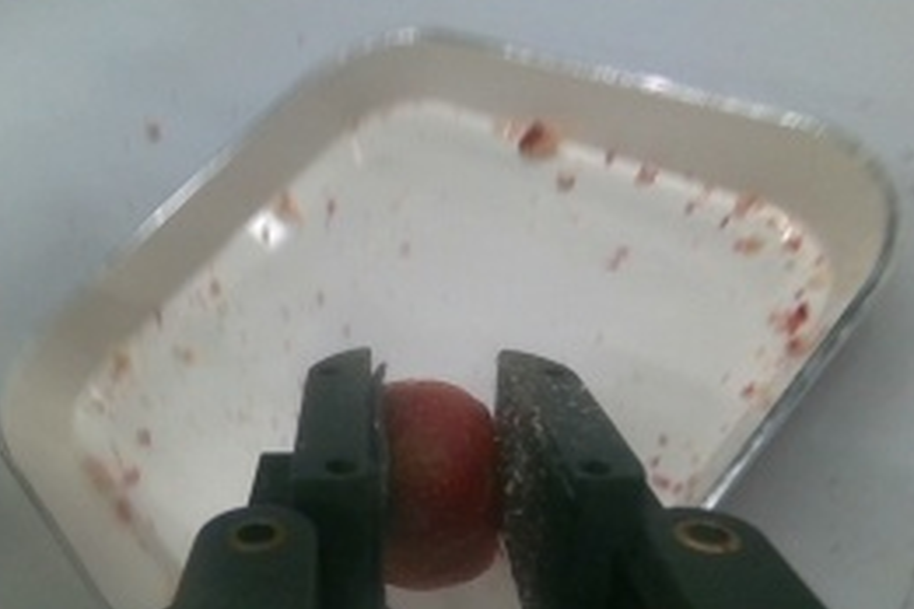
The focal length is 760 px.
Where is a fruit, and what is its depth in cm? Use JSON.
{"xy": [435, 418], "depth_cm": 10.0}
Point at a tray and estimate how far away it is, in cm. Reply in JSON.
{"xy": [485, 201], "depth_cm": 17.9}
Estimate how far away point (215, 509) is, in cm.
15.9
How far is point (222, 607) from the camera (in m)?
0.06
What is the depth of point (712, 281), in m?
0.14
